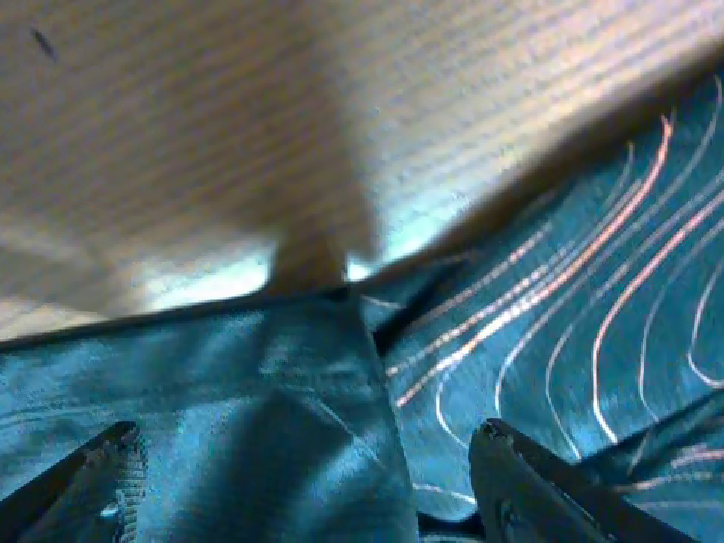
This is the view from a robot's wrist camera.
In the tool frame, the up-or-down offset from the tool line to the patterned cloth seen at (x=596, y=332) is 0.007 m up.
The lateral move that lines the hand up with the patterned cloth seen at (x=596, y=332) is 0.071 m to the right.
